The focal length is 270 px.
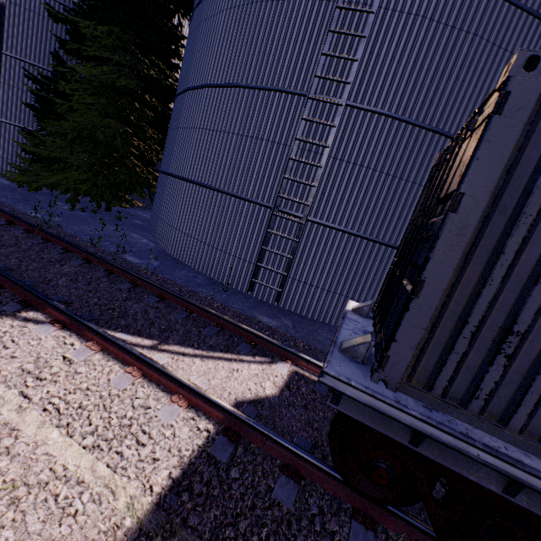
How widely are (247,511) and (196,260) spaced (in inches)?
302

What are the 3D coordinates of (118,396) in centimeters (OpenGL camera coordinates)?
(-183, -151, -326)

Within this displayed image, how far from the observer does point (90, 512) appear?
2193 millimetres

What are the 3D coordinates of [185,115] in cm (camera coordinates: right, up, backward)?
(-313, 572, -997)

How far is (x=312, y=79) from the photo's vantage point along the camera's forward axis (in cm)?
683

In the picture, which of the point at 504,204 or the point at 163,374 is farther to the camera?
the point at 163,374

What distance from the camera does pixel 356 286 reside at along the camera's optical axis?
314 inches

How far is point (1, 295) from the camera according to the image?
4.36 meters

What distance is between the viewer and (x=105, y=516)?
2225 millimetres

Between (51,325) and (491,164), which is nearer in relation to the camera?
(491,164)

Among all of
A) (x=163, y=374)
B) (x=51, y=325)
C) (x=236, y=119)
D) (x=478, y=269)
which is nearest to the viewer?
(x=478, y=269)

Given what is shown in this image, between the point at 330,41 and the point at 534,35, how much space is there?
16.5 ft

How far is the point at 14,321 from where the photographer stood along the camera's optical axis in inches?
154

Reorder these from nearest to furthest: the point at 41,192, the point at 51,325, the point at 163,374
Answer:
the point at 163,374 < the point at 51,325 < the point at 41,192

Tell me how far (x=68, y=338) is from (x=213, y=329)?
2321 millimetres

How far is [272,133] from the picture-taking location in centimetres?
775

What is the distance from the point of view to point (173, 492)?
2.51m

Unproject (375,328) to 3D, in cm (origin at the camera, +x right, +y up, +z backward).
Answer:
(131, -72, -336)

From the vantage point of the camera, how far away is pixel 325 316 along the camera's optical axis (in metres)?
8.23

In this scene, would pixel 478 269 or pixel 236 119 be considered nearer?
pixel 478 269

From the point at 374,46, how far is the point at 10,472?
32.1 ft

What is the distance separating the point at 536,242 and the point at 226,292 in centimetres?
706

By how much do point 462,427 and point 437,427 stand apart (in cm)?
25
